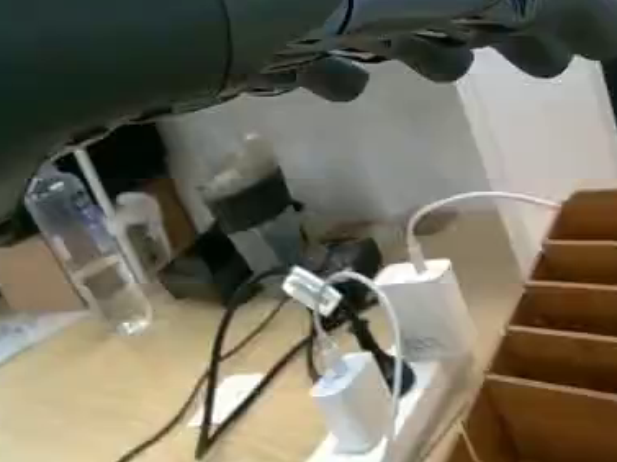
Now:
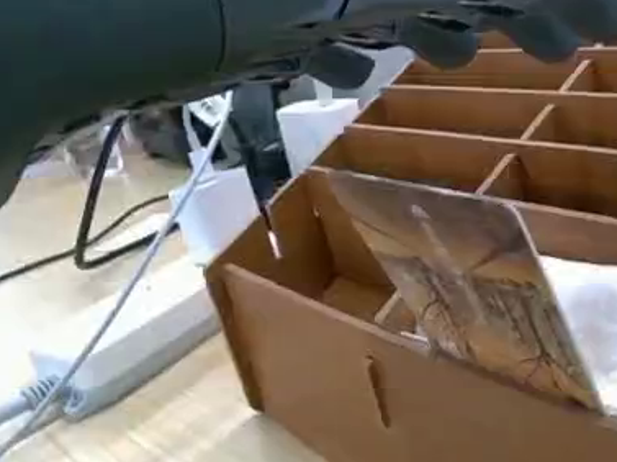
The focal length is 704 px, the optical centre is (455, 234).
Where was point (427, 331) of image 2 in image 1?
out of view
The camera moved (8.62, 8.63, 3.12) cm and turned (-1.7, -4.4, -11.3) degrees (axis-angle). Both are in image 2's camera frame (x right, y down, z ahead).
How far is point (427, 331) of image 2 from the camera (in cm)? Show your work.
In image 1: out of view, so can't triangulate
Depth by eye ≈ 17.4 cm
